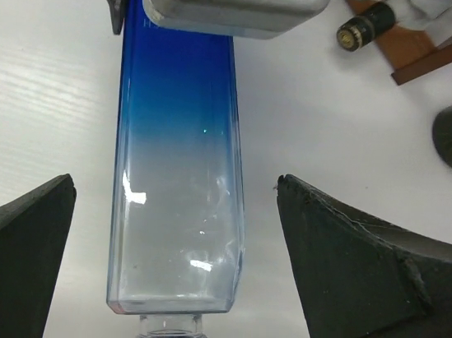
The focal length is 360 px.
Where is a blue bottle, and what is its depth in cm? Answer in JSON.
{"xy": [176, 237], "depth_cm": 15.9}
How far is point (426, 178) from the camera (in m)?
0.358
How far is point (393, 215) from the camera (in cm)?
34.1
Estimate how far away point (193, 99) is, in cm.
18.2
